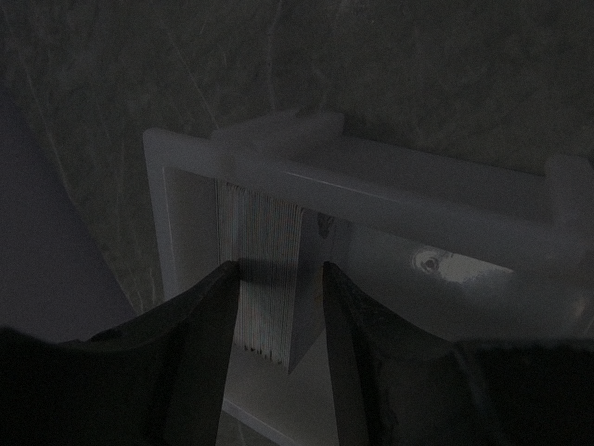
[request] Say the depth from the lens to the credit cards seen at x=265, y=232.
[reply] roughly 13.4 cm
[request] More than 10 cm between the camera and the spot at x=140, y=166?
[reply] yes
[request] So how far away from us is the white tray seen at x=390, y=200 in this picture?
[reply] roughly 8.3 cm
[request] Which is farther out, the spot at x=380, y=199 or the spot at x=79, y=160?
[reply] the spot at x=79, y=160
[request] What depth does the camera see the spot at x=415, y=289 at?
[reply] roughly 17.8 cm
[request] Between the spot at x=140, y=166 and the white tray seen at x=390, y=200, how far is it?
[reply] roughly 21.2 cm
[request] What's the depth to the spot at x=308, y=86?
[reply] roughly 16.6 cm
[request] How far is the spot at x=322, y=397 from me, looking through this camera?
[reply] roughly 15.8 cm
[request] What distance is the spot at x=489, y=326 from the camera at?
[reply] roughly 16.7 cm
